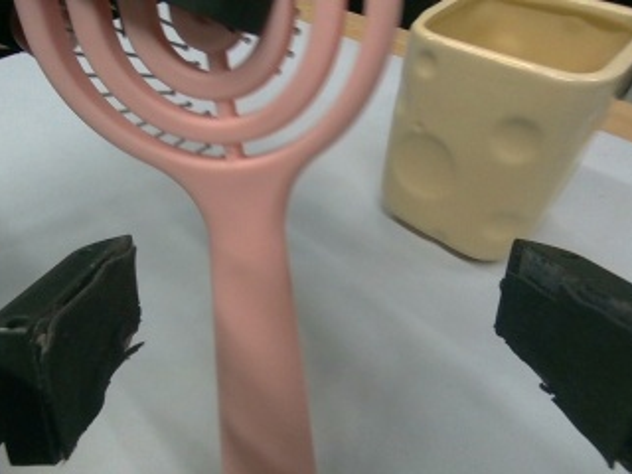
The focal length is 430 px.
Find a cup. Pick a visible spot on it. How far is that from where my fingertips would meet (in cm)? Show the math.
Where the fingertips would meet: pixel (307, 261), depth: about 11.2 cm
Cup: pixel (520, 66), depth: about 15.8 cm
Forward = object depth - fingertip depth = 15.8 - 11.2 = 4.6 cm
Right of the fingertips: about 8.3 cm
Down from the fingertips: about -7.0 cm
Straight-line distance = sqrt(forward^2 + right^2 + down^2) = sqrt(4.6^2 + 8.3^2 + (-7.0)^2) = 11.8 cm
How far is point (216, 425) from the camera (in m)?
0.183
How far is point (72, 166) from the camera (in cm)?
31.0
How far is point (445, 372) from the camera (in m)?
0.194
